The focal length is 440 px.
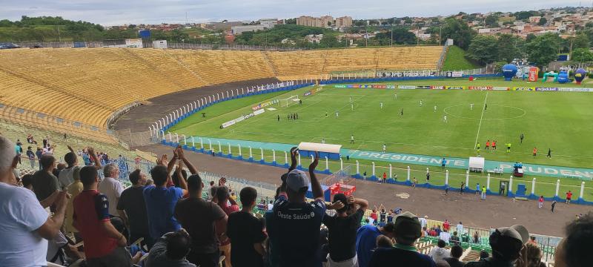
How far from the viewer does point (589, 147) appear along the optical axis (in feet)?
118

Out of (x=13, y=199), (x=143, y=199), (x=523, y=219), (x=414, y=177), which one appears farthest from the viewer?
(x=414, y=177)

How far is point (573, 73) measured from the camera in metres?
78.8

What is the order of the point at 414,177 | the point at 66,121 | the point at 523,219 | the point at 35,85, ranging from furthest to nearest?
1. the point at 35,85
2. the point at 66,121
3. the point at 414,177
4. the point at 523,219

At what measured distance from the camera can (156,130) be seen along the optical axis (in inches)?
1628

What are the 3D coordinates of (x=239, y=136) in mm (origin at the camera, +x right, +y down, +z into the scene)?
(-5628, 257, 43719)

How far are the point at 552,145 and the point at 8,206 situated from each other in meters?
40.7

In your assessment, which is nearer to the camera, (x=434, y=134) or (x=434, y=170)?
(x=434, y=170)

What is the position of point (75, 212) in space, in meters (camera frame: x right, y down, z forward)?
(-3.08, 1.10, 6.14)

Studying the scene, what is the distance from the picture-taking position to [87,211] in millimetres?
5863

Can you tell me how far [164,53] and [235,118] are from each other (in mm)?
35718

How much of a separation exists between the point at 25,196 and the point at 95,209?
1771 millimetres

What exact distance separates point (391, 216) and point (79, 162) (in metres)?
15.5

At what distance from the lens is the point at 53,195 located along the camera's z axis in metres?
5.28

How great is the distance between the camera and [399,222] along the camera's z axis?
177 inches

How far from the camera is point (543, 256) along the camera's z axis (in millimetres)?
13867

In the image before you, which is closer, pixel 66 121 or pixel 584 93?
pixel 66 121

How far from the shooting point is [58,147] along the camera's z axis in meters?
28.0

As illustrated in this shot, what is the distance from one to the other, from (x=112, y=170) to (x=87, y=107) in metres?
45.4

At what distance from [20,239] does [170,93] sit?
2465 inches

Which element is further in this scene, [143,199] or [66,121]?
[66,121]

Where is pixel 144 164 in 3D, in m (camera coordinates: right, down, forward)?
(-8.05, 1.63, 23.28)

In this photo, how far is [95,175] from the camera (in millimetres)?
6062
